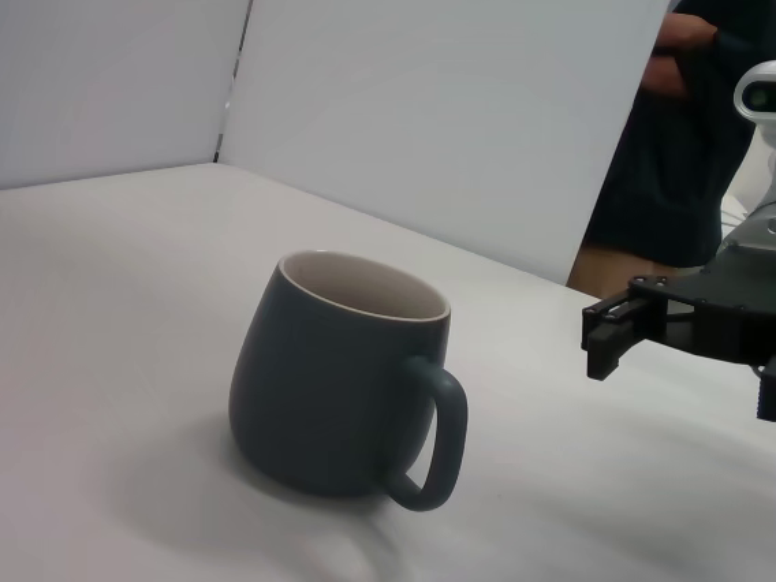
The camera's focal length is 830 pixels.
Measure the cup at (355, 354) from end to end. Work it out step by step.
Real size ≈ 12.0 cm
Edge pixels: (335, 497), (370, 259)
Size in pixels = √((370 - 335)² + (497 - 259)²) = 241 px
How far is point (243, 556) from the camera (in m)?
0.313
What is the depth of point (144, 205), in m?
0.691
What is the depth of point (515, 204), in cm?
83.1
